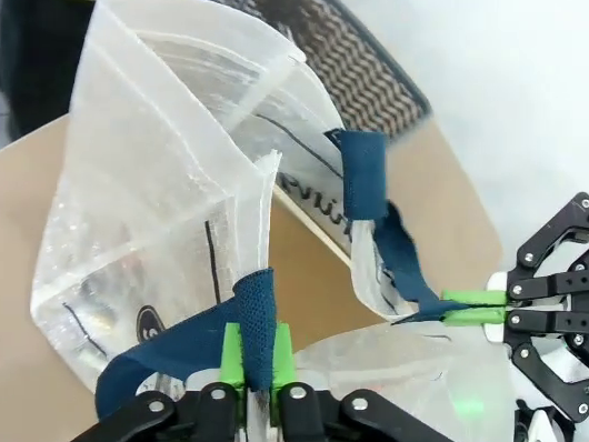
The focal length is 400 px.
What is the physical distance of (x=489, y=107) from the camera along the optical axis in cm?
114.8

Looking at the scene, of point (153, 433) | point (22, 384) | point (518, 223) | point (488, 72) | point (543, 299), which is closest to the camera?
point (153, 433)

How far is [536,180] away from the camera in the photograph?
114.5cm

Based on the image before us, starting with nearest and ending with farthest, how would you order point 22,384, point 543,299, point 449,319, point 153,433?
point 153,433 < point 543,299 < point 449,319 < point 22,384

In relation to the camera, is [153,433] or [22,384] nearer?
[153,433]

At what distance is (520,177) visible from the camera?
117.8 centimetres

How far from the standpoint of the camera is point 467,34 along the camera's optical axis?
1.11 m

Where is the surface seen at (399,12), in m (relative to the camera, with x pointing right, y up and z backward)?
(0.384, 0.744, -1.281)

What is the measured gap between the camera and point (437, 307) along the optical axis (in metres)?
0.21

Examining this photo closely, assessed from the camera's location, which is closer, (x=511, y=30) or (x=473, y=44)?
(x=511, y=30)

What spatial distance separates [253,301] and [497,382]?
79.5 cm

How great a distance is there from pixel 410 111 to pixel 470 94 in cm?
84.8

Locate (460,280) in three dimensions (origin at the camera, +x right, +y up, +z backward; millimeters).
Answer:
(292, -102, -661)

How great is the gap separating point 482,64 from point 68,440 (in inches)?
52.18

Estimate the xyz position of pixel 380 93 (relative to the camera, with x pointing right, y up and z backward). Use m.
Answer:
(0.114, 0.166, -0.502)

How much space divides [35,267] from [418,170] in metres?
0.59

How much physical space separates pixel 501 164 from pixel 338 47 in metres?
0.95

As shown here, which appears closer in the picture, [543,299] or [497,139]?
[543,299]

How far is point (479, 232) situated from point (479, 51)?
2.240ft

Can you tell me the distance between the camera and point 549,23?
2.888 ft

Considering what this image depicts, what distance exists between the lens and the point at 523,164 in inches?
45.42

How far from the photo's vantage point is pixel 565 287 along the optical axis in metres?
0.17

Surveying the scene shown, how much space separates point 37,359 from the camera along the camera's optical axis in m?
0.29
